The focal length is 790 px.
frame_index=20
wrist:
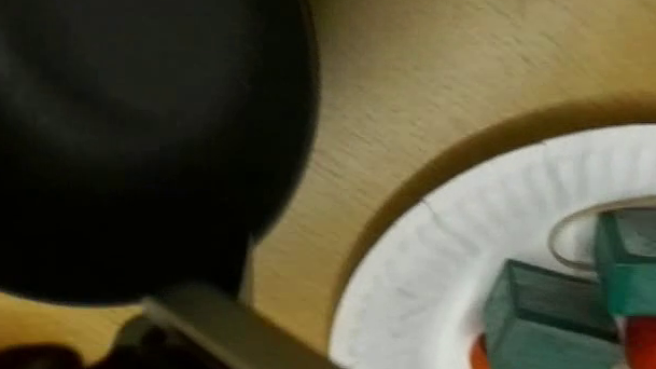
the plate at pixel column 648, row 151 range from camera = 275 mm
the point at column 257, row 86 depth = 275 mm
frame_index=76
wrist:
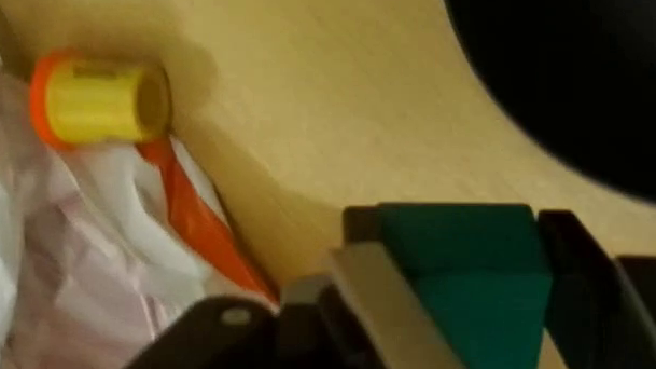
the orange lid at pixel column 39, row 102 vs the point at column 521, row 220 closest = the point at column 521, row 220
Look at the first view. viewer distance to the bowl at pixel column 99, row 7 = 277 mm
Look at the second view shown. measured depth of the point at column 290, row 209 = 411 mm
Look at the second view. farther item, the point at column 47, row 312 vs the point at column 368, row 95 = the point at column 47, row 312
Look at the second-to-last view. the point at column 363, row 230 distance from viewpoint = 315 mm
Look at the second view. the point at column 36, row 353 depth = 538 mm
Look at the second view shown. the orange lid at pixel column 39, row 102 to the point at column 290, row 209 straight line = 138 mm
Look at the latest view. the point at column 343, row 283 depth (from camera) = 126 mm
